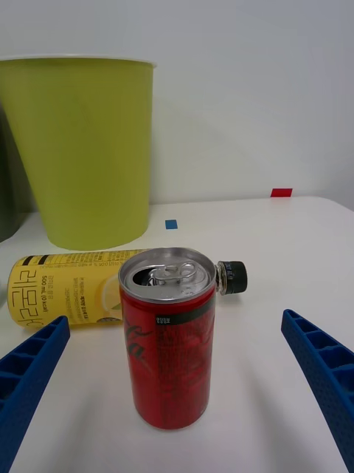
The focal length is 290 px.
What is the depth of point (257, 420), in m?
0.187
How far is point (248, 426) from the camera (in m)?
0.184
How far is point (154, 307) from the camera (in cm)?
13.7
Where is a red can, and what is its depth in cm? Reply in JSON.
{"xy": [169, 309], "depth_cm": 13.7}
